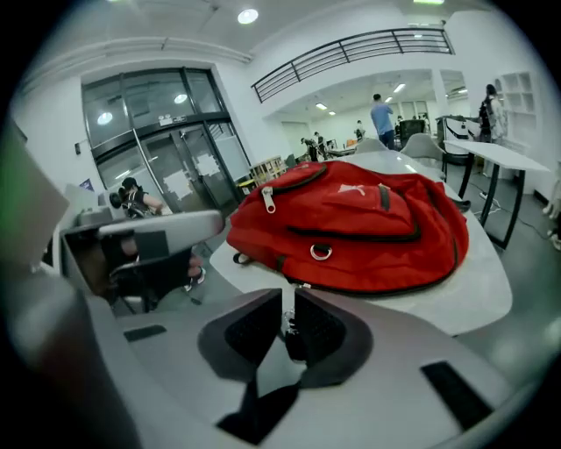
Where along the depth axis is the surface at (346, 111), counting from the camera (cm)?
387.3 centimetres.
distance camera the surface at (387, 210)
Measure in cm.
17.3 centimetres.
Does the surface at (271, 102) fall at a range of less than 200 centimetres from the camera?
No.
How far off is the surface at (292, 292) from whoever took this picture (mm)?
185 millimetres.
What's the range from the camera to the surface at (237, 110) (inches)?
112.7 inches.
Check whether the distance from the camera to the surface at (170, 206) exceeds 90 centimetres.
Yes.
